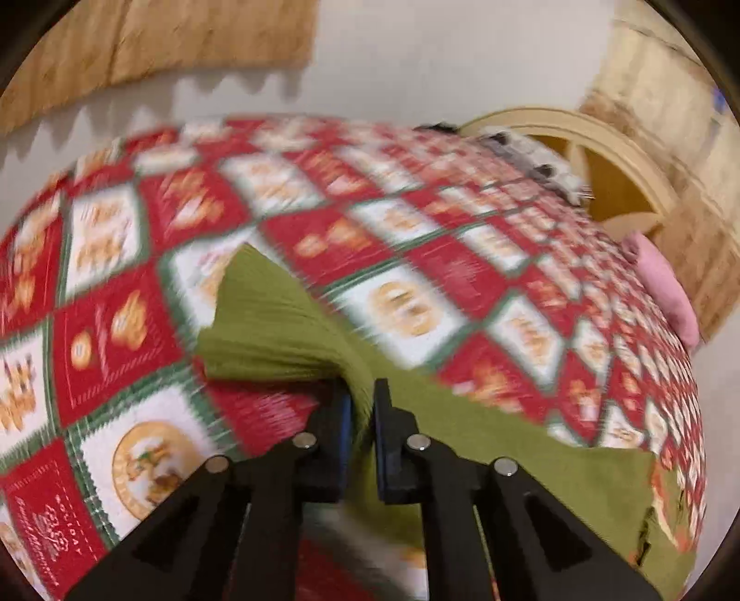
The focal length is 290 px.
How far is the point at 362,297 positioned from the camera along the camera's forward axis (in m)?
0.199

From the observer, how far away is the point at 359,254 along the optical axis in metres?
0.232

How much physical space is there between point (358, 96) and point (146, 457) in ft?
5.906

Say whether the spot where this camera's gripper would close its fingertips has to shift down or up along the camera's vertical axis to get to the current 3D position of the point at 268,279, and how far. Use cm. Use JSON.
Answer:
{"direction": "up", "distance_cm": 5.4}

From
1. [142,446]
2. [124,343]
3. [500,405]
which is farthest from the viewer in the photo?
[500,405]

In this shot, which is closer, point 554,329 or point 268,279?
point 268,279

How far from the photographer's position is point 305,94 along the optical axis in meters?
1.095

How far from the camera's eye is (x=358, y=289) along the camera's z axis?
203 millimetres

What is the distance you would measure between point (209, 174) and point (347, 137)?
0.322 meters

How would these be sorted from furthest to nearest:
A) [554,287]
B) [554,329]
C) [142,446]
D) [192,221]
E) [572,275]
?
[572,275]
[554,287]
[554,329]
[192,221]
[142,446]

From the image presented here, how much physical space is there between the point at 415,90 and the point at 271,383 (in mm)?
2096

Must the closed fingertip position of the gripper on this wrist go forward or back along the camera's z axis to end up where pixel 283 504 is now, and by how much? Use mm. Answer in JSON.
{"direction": "back", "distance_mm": 80}

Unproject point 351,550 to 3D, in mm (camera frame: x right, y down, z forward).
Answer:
(-4, 104, 94)

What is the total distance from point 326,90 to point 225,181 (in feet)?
4.532

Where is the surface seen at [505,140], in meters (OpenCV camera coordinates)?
(0.680, -0.825, 1.021)

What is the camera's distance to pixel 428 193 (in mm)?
374

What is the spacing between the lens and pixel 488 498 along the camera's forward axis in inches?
2.24

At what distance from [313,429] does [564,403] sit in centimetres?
21.9

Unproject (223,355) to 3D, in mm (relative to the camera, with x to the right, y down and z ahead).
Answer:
(-66, 19, 124)

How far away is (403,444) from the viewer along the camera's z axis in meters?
0.075

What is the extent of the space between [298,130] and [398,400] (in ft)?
1.671

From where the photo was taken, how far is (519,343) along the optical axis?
0.216 meters

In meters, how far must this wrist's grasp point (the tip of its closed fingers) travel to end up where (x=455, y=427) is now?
0.056

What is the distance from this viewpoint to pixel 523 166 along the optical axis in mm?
986

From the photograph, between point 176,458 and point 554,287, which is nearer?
point 176,458

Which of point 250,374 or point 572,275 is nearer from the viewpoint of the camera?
point 250,374

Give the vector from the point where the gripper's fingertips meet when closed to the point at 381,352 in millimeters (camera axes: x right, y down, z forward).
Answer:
(12, -13, 36)
